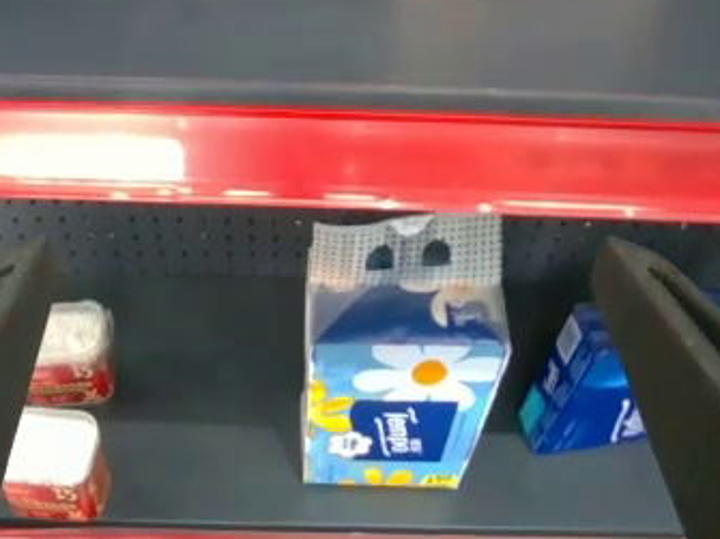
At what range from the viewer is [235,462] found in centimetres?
62.5

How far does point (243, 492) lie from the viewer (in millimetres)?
606

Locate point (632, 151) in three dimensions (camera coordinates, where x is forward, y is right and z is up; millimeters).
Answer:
(294, 105, 46)

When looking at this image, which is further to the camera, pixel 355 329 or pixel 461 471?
pixel 461 471

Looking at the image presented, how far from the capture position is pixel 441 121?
0.937 feet

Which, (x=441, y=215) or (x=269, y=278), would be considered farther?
(x=269, y=278)

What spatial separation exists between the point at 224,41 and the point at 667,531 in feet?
1.82

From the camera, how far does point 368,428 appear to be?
0.55 m

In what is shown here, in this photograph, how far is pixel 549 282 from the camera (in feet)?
2.64

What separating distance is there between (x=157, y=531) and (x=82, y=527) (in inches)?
2.56

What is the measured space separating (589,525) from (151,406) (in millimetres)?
401

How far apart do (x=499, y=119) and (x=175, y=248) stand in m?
0.52

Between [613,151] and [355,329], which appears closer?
[613,151]

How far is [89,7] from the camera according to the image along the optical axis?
32.0 centimetres

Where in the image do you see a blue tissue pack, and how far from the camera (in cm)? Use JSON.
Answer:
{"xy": [409, 361], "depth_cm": 48.9}

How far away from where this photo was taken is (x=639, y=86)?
304 millimetres

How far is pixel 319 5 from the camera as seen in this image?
33.6 centimetres

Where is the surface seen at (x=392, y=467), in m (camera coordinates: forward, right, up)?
(0.592, 0.026, -0.164)
